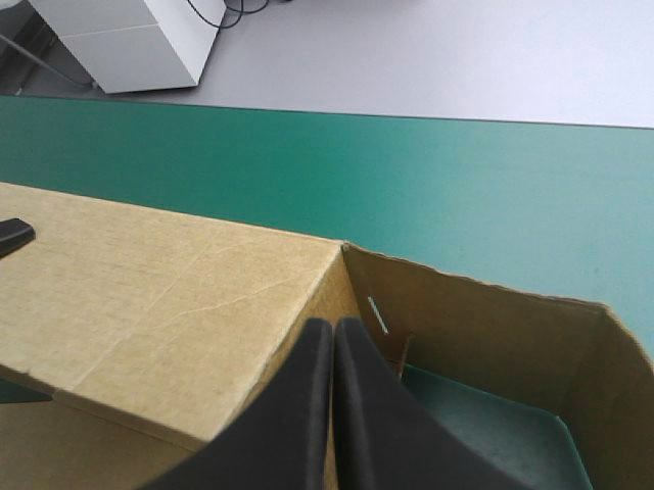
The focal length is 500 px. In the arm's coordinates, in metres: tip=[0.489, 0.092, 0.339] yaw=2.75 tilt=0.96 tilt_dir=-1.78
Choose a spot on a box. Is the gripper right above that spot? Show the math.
Box: pixel (153, 319)
Spot straight below the gripper: (422, 480)
Gap right in the picture ≈ -0.084 m
Gap up in the picture ≈ 0.036 m
Picture right, in the arm's axes = (cos(yaw), sin(yaw)) = (cos(2.75), sin(2.75)) = (-0.924, 0.382)
Picture up, in the arm's axes = (-sin(yaw), cos(yaw)) = (-0.382, -0.924)
Move = gap right · picture right + gap up · picture up = -0.084 · (-0.924, 0.382) + 0.036 · (-0.382, -0.924) = (0.064, -0.065) m
New position = tip + move = (0.489, 0.092) + (0.064, -0.065) = (0.553, 0.027) m
Distance to move = √(0.064² + (-0.065)²) = 0.091 m
Lined up (within 0.02 m)? 0.091 ≥ 0.02, so no
